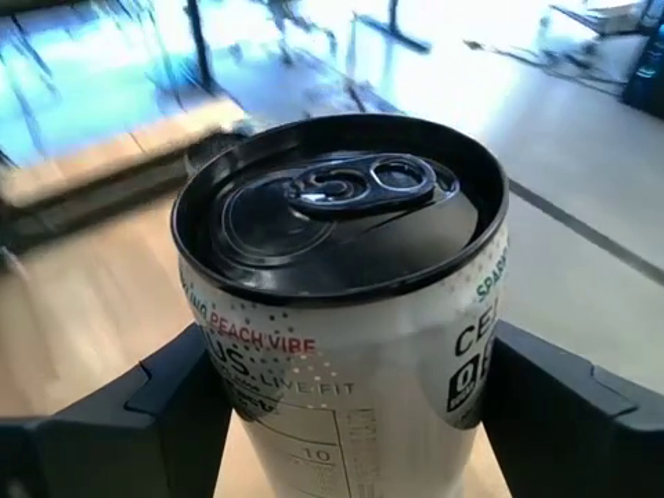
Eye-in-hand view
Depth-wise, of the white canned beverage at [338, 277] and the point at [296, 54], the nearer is the white canned beverage at [338, 277].
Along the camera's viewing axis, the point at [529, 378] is 7.8 cm out.
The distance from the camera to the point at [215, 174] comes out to 8.5 cm.
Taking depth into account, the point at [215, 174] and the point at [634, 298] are 183.6 cm apart.
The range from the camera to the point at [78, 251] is 48.6 cm.
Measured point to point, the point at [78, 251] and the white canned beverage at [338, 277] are 50.7 cm apart.
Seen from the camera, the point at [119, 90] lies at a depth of 259.1 cm.
